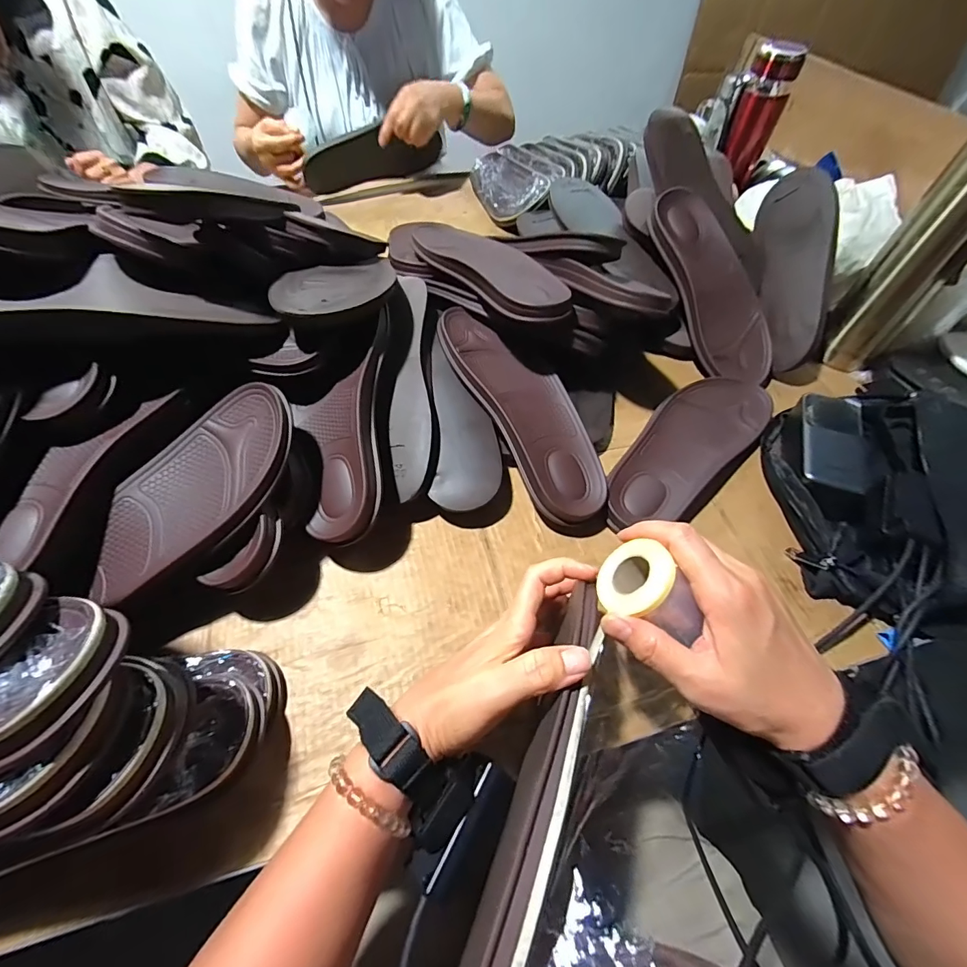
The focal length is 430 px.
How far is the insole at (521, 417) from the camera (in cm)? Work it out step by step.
Edges: (458, 308), (586, 522)
Physical span: about 25.2 cm
Apparent span = sqrt((586 - 458)^2 + (522 - 308)^2) = 249 px
Distance = focal length * physical span / apparent span = 430 * 25.2 / 249 = 43.5 cm
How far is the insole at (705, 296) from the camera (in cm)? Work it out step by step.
Edges: (674, 187), (749, 383)
Physical span: about 26.4 cm
Apparent span = sqrt((749 - 674)^2 + (383 - 187)^2) = 210 px
Distance = focal length * physical span / apparent span = 430 * 26.4 / 210 = 54.1 cm
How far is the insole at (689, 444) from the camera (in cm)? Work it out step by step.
Edges: (745, 383), (618, 530)
Physical span: about 20.4 cm
Apparent span = sqrt((745 - 618)^2 + (530 - 383)^2) = 194 px
Distance = focal length * physical span / apparent span = 430 * 20.4 / 194 = 45.2 cm
